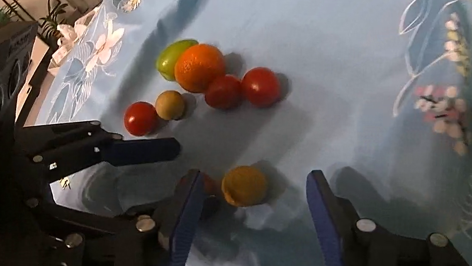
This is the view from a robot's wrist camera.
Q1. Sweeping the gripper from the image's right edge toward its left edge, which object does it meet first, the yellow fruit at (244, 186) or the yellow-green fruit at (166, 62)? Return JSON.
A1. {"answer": "the yellow fruit"}

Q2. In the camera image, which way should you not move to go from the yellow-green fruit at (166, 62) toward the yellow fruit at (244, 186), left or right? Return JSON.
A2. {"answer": "left"}

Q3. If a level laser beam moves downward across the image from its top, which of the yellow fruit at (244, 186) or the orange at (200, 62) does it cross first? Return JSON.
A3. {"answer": "the orange"}

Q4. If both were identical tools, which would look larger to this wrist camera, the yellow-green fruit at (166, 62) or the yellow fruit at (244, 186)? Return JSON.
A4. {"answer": "the yellow fruit"}

